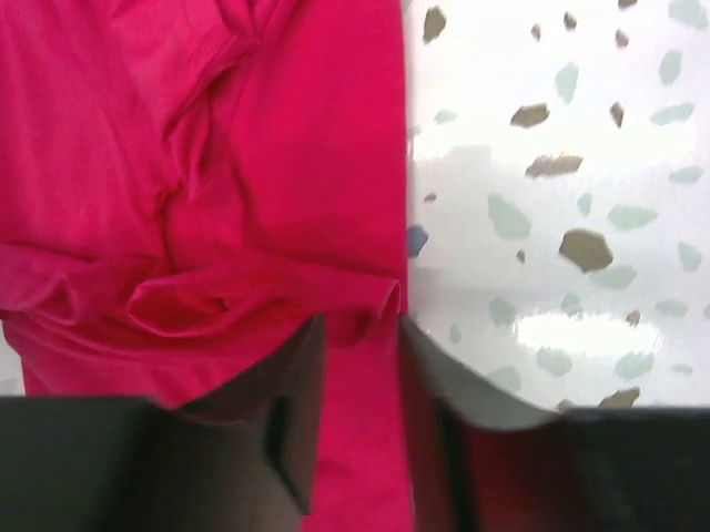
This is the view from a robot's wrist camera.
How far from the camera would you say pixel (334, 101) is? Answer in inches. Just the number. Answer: 6.8
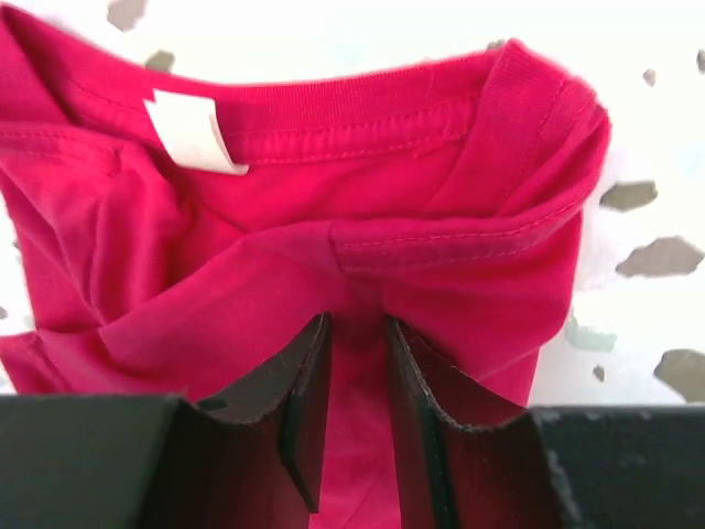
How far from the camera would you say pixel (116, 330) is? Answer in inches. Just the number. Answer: 6.4
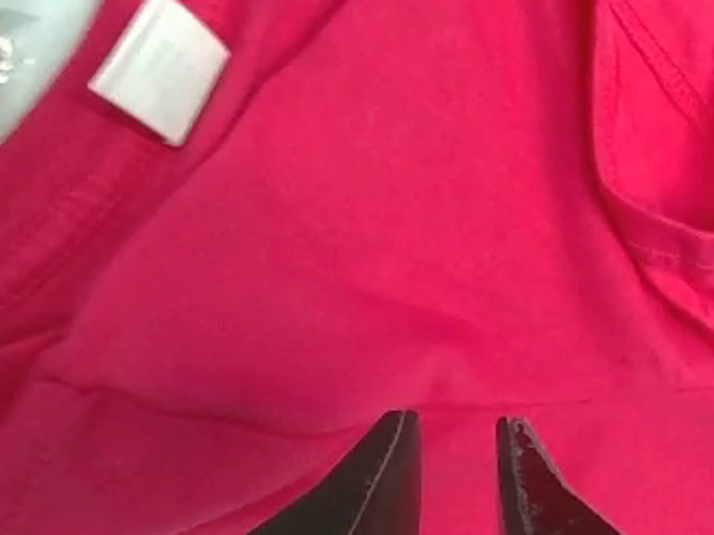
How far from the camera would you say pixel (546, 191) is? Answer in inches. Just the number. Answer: 9.3
